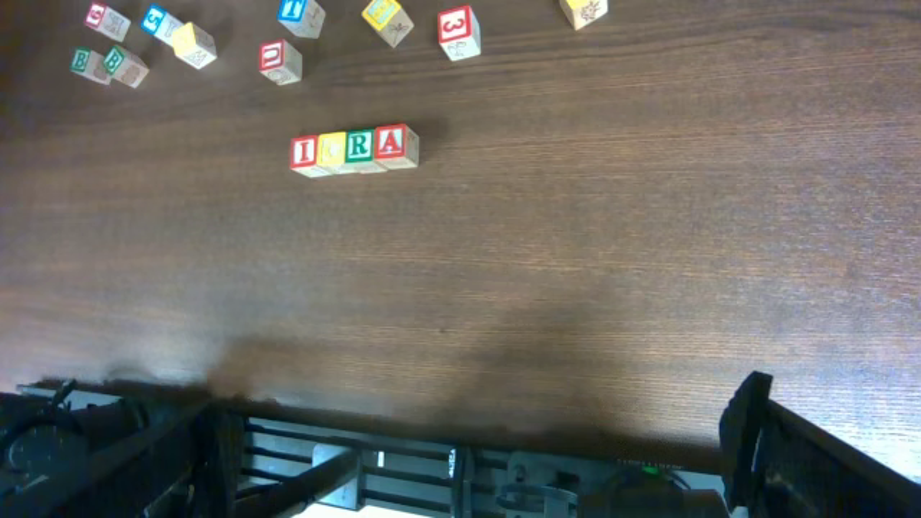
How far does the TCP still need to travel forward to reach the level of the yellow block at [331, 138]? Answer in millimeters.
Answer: About 367mm.
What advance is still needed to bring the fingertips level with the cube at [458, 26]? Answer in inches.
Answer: About 14.9in, forward only.
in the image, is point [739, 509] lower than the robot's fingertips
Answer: Yes.
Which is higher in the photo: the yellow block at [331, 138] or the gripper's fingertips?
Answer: The yellow block at [331, 138] is higher in the photo.
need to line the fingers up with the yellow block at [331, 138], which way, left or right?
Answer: That's left.
